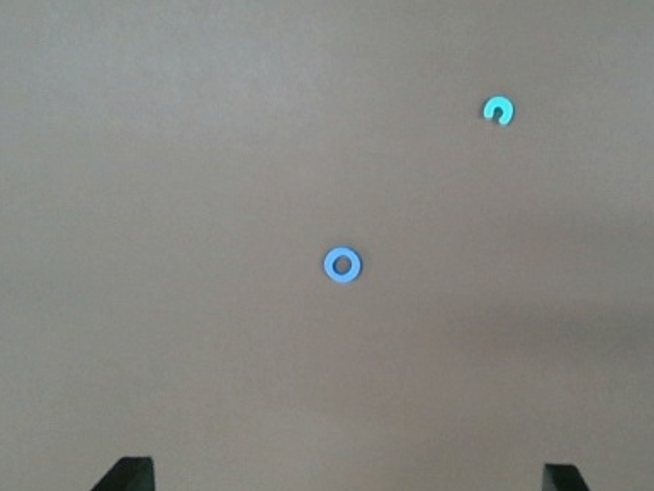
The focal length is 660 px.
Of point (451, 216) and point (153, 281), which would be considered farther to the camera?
point (153, 281)

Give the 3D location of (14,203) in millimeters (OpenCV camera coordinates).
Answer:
(-291, -40, 646)

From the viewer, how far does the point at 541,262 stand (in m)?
0.590

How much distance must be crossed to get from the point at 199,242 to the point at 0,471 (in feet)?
1.056

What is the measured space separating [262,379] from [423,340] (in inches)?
6.32

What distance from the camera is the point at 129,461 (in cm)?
15.3

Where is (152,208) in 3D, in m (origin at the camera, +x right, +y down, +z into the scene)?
(-0.161, -0.035, 0.629)

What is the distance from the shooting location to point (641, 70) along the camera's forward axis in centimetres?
55.1

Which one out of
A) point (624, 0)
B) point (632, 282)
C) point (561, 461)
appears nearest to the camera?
point (624, 0)

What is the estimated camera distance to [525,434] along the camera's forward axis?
0.620 meters

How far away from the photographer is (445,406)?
2.054 feet

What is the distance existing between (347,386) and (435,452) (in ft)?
0.358

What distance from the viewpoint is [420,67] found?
575 mm

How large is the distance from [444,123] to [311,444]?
334 millimetres

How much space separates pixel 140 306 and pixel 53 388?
12.5 centimetres

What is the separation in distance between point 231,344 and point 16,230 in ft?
0.753

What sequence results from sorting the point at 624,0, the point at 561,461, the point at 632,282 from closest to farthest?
the point at 624,0 → the point at 632,282 → the point at 561,461

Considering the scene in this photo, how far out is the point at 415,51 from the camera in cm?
57.4

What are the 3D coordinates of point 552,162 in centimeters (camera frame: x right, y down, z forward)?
(20.3, -7.5, 57.4)

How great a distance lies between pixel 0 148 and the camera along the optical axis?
2.093 feet

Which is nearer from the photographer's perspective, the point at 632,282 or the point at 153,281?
the point at 632,282

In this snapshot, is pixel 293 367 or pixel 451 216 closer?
pixel 451 216

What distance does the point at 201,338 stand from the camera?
0.645 meters
